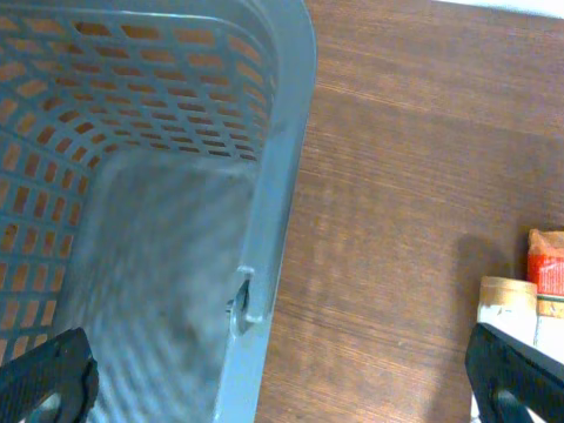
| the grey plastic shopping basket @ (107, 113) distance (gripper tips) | 33.4 centimeters |
